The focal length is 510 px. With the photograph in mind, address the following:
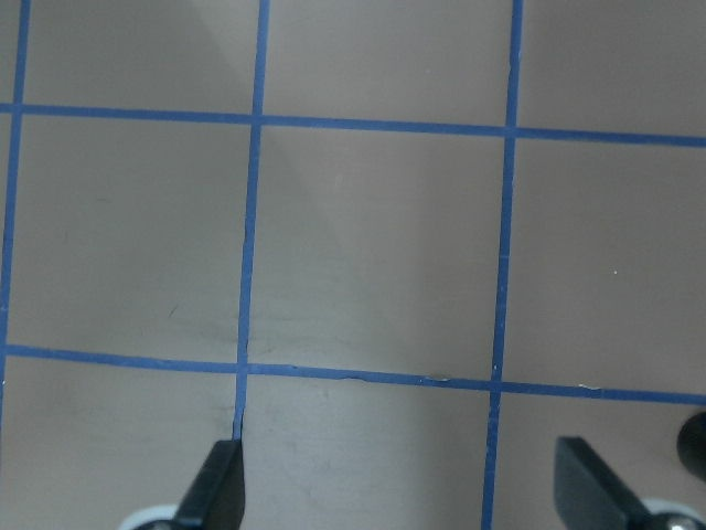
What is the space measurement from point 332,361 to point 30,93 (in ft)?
1.294

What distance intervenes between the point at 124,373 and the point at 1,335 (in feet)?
0.422

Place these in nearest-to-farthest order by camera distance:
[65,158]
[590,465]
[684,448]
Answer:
[590,465] < [684,448] < [65,158]

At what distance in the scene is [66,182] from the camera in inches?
19.50

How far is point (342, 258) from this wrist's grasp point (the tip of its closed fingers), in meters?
0.329

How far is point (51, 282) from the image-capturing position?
1.627 feet

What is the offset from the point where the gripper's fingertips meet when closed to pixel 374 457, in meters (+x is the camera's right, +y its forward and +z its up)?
(0.004, 0.321, -0.124)

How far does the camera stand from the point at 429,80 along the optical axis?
479 mm

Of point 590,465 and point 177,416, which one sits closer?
point 590,465

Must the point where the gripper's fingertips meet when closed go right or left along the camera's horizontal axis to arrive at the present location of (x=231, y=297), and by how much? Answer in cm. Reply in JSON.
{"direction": "left", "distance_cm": 13.3}

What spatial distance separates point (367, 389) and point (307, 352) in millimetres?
67

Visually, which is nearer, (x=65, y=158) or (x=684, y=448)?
(x=684, y=448)

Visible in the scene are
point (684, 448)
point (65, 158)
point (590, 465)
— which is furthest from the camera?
point (65, 158)

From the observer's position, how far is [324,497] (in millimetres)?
483

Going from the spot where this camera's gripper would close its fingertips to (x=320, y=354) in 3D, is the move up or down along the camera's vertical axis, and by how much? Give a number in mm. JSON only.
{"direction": "down", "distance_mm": 28}

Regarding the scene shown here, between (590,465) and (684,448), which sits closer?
(590,465)

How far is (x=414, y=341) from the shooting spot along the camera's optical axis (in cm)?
47.9

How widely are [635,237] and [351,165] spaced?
0.272 m

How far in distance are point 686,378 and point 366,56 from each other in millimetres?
421

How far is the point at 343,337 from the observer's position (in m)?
0.483

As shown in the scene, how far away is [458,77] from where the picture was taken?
0.477m

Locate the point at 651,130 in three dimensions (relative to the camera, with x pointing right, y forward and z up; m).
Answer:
(0.271, 0.469, 0.123)

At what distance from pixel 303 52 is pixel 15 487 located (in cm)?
50.8

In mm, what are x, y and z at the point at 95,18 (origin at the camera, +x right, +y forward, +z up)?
(-255, 494, 239)

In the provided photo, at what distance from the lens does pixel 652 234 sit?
46.9 cm

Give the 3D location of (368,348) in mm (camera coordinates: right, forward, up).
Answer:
(10, 481, -80)

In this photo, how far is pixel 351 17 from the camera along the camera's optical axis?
48.2 cm
